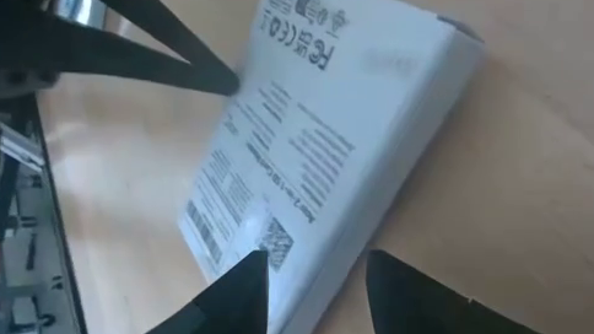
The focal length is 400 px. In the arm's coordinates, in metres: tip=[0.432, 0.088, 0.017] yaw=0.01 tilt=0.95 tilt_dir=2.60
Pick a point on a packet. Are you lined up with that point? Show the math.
Packet: pixel (307, 332)
Spot straight below the gripper: (335, 268)
Error right in the image ≈ -0.019 m
Error up in the image ≈ -0.022 m
Image right, in the arm's axes = (cos(yaw), sin(yaw)) = (cos(0.01), sin(0.01)) = (1.000, 0.010)
Image up, in the arm's axes = (-sin(yaw), cos(yaw)) = (-0.010, 1.000)
Move = error right * image right + error up * image up = -0.019 * (1.000, 0.010) + (-0.022) * (-0.010, 1.000) = (-0.019, -0.022) m
Target = tip + move = (0.432, 0.088) + (-0.019, -0.022) = (0.413, 0.066) m
Distance to move = sqrt((-0.019)^2 + (-0.022)^2) = 0.029 m
Lined up (within 0.02 m)? 0.029 >= 0.02, so no
